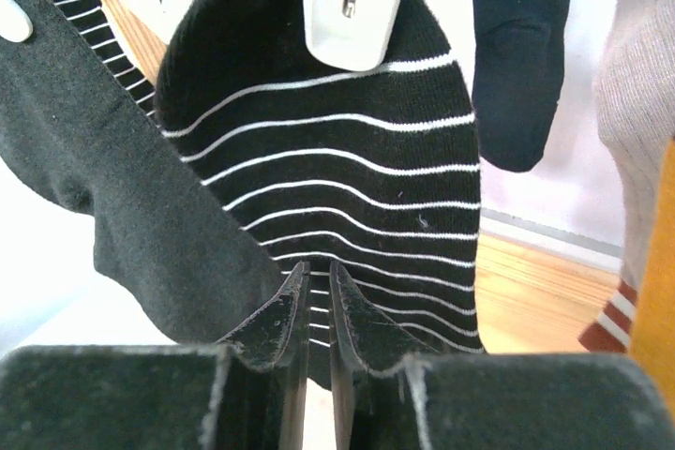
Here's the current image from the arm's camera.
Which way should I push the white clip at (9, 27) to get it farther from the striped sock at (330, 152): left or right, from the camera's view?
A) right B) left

B

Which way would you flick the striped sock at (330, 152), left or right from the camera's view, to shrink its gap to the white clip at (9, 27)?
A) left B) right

A

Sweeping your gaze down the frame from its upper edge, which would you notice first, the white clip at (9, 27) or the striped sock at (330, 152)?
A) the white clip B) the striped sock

A

